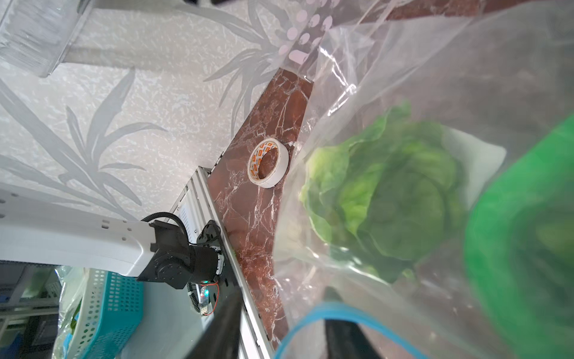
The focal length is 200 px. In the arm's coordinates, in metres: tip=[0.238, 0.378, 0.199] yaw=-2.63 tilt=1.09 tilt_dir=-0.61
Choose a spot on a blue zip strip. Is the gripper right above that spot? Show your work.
Blue zip strip: at (335, 310)
Where the gripper would land: (390, 293)
Gap right in the image ≈ 0.028 m (measured parallel to the ground, though from here the point appears left of the landing spot)
Gap up in the image ≈ -0.004 m
Image right, in the arm's axes = (cos(yaw), sin(yaw)) = (cos(-2.63), sin(-2.63)) = (-0.872, -0.490)
Image up, in the arm's axes = (-sin(yaw), cos(yaw)) = (0.490, -0.872)
Move = gap right × image right + gap up × image up = 0.028 × (-0.872, -0.490) + (-0.004) × (0.490, -0.872) = (-0.026, -0.010) m
Target = tip + move = (0.238, 0.378) + (-0.026, -0.010) = (0.212, 0.368) m
Distance to move = √((-0.026)² + (-0.010)²) = 0.028 m
Lined up (within 0.02 m)? 0.028 ≥ 0.02, so no
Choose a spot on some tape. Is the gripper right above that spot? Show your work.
Tape: at (270, 144)
Where the gripper would land: (390, 293)
Gap right in the image ≈ -0.169 m
Gap up in the image ≈ 0.254 m
Image right, in the arm's axes = (cos(yaw), sin(yaw)) = (cos(-2.63), sin(-2.63)) = (-0.872, -0.490)
Image up, in the arm's axes = (-sin(yaw), cos(yaw)) = (0.490, -0.872)
Move = gap right × image right + gap up × image up = -0.169 × (-0.872, -0.490) + 0.254 × (0.490, -0.872) = (0.272, -0.139) m
Target = tip + move = (0.238, 0.378) + (0.272, -0.139) = (0.510, 0.239) m
Distance to move = √(0.272² + (-0.139)²) = 0.305 m
Lined up (within 0.02 m)? 0.305 ≥ 0.02, so no
